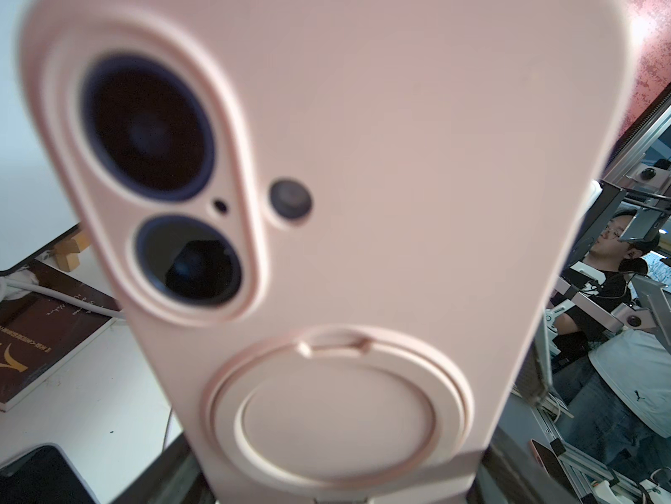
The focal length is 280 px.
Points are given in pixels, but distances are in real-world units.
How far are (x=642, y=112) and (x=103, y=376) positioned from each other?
41.34 inches

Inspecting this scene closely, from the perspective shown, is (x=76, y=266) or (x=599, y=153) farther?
(x=76, y=266)

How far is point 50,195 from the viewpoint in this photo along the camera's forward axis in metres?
0.350

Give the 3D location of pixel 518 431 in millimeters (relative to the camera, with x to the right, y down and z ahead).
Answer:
(431, 395, 654)

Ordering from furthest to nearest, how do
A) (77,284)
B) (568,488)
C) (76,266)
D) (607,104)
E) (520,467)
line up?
(568,488), (76,266), (77,284), (520,467), (607,104)

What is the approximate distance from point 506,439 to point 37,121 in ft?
0.360

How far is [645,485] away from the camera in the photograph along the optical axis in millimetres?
695

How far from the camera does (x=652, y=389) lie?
3.548 ft

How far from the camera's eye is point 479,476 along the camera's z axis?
0.239 ft

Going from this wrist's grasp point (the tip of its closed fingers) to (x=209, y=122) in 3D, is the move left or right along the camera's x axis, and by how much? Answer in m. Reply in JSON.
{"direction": "left", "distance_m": 0.019}

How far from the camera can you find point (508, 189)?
40mm

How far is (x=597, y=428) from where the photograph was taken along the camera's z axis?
3.814 ft

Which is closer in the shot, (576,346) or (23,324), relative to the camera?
(23,324)

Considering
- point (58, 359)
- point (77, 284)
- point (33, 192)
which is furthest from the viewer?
point (77, 284)

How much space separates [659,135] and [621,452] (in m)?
1.233

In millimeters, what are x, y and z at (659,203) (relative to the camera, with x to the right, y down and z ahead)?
(622, -86, 527)

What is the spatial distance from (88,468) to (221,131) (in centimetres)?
36.5

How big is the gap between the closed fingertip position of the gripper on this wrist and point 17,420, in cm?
34.8

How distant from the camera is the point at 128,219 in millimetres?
43

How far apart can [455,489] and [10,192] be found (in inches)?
17.84

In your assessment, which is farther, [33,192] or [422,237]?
[33,192]

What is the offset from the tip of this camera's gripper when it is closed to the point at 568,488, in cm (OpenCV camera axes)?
(47.7, 40.5, 47.5)

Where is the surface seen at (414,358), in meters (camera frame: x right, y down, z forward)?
(0.014, 0.017, 0.049)

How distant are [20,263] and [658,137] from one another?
1.110 m

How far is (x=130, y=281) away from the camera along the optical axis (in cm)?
4.6

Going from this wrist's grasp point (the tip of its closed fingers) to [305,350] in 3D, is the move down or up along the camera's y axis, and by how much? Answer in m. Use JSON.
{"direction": "up", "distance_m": 0.034}

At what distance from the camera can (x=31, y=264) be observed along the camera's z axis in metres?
0.363
